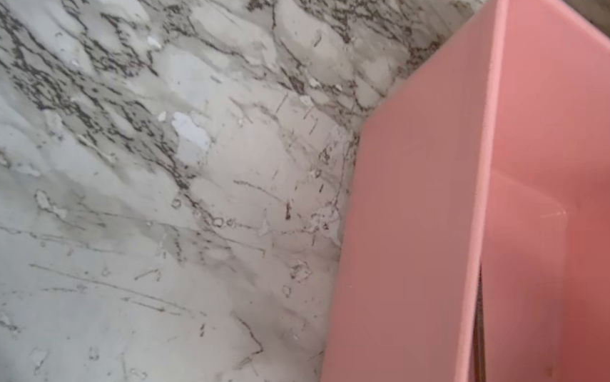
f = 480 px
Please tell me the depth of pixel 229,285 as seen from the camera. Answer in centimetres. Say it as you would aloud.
seventeen centimetres
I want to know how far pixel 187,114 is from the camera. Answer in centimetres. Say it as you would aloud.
eighteen centimetres
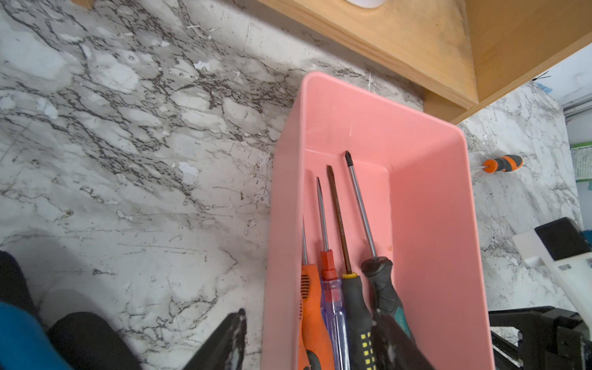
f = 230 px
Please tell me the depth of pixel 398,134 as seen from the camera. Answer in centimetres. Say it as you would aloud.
twenty centimetres
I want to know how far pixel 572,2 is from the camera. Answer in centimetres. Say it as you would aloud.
seventeen centimetres
